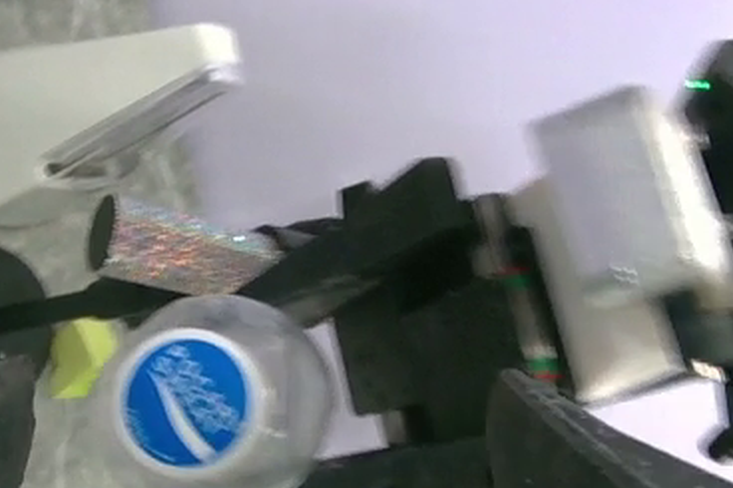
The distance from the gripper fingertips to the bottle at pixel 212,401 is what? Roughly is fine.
Approximately 0.01m.
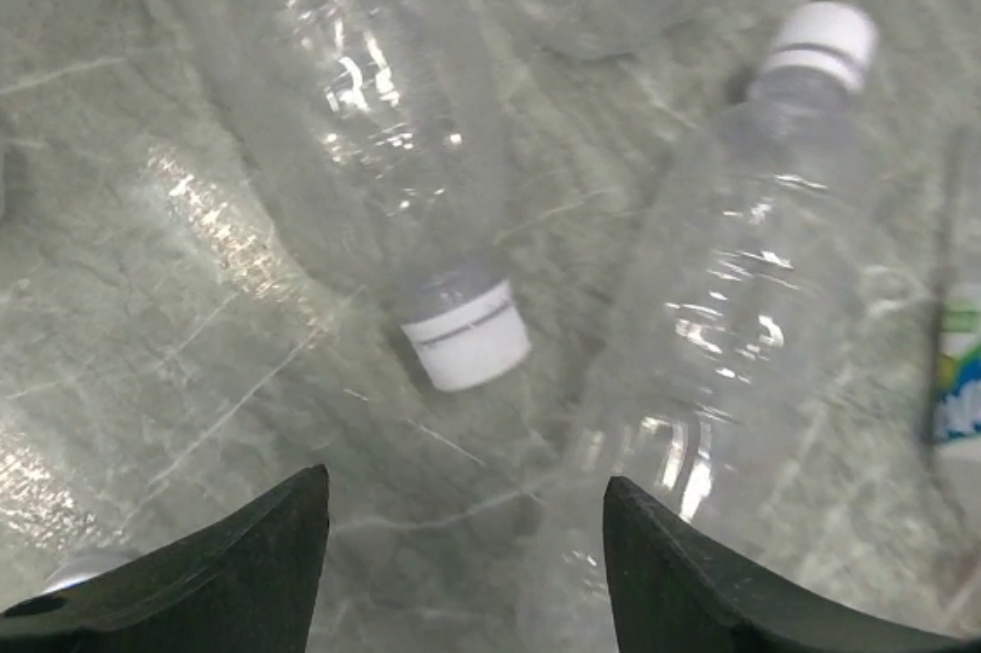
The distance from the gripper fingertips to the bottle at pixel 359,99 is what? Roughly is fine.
Approximately 0.12m.
